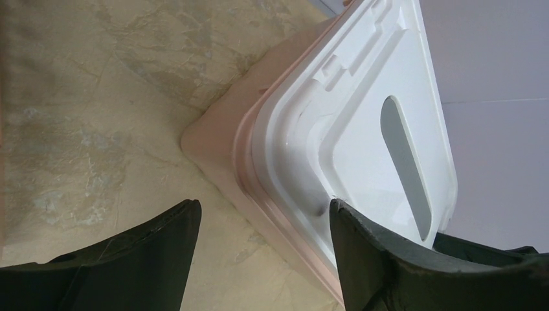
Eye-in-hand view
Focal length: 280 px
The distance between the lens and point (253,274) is 33.9 centimeters.
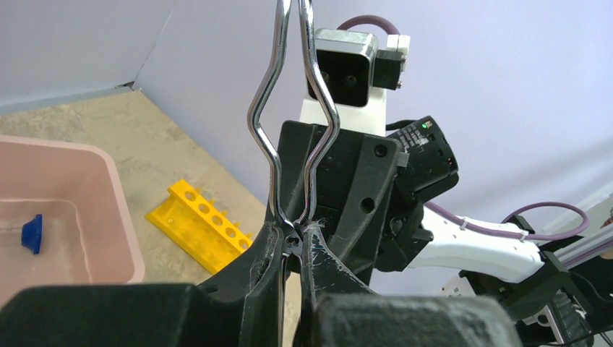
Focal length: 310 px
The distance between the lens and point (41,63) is 53.5 centimeters.
